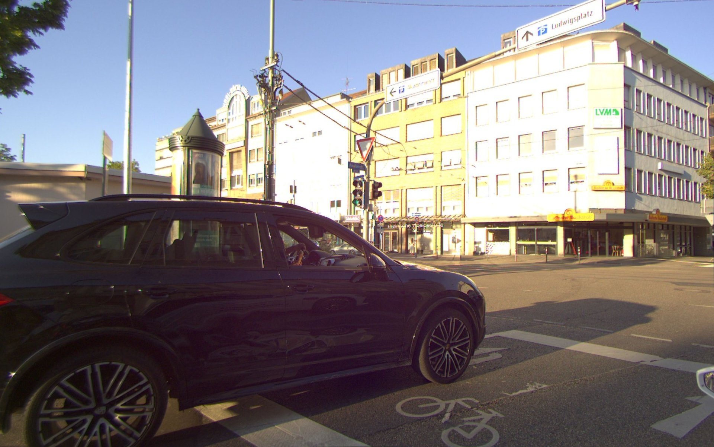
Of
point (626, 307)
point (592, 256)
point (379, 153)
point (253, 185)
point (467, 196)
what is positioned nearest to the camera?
point (626, 307)

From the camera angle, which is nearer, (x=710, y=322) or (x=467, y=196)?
(x=710, y=322)

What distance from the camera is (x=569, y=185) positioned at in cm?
2844

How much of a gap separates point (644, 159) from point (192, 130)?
111 feet

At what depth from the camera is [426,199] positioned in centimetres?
3557

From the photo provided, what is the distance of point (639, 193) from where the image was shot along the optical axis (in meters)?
29.2

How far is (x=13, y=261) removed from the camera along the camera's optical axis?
6.85ft

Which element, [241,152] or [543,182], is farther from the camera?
[241,152]

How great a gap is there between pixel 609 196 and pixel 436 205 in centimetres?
1366

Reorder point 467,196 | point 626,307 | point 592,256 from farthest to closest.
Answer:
1. point 467,196
2. point 592,256
3. point 626,307

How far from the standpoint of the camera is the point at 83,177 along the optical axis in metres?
14.7

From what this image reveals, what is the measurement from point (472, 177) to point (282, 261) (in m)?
31.0

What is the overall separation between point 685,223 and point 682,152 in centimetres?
627

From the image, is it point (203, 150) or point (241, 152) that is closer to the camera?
point (203, 150)

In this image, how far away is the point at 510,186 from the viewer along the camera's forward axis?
30.8m

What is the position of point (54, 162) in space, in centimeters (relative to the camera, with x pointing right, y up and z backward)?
(-1188, 237, -1425)

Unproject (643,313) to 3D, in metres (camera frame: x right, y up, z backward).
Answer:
(5.30, -1.55, -6.83)

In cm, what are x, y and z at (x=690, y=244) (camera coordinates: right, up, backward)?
(3276, -175, -3624)

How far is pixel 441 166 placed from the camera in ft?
114

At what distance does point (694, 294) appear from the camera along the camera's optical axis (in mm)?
8980

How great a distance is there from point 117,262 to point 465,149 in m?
33.4

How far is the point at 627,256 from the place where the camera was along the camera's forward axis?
26.1 metres

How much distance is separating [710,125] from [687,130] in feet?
21.2
